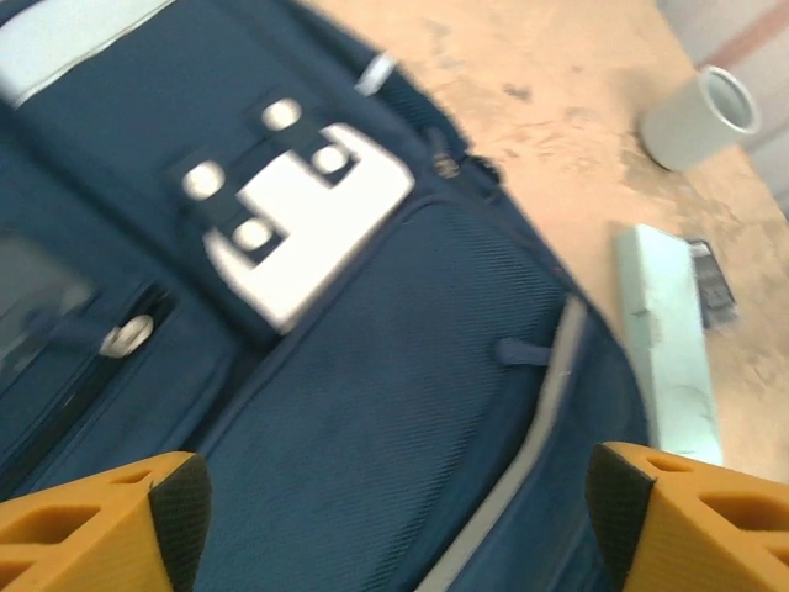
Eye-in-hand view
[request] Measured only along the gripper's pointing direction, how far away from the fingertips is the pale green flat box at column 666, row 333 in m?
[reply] 0.256 m
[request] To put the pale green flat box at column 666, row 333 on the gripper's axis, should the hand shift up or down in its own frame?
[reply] down
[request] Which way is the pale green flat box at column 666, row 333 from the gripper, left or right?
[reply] right
